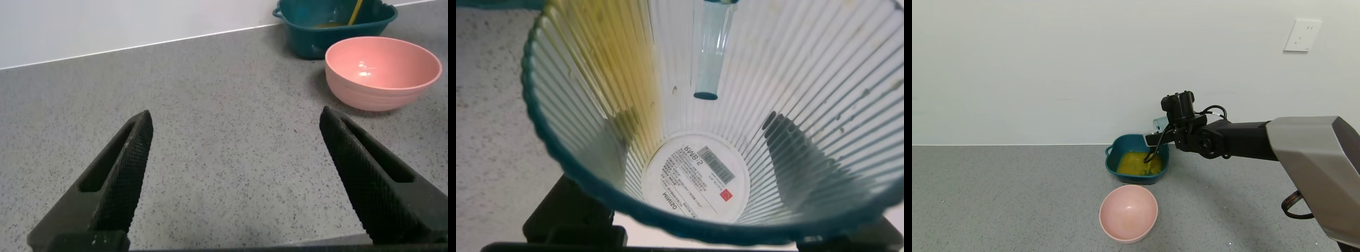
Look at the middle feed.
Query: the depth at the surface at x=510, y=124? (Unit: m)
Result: Roughly 0.234 meters.
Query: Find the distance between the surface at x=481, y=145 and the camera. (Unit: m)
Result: 0.216 meters.
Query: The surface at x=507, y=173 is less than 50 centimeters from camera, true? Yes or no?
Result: Yes
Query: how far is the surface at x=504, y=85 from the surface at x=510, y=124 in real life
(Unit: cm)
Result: It comes to 4.9 centimeters.
